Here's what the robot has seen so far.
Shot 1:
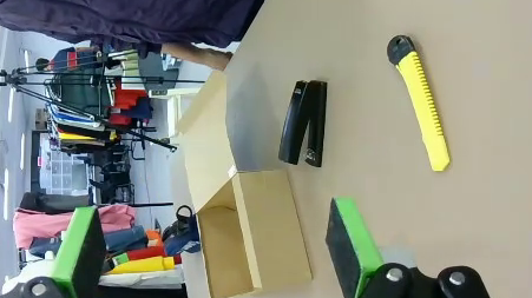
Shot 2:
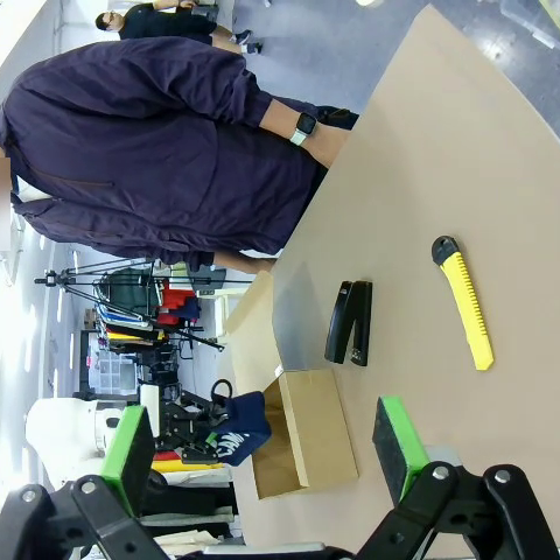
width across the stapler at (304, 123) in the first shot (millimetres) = 54
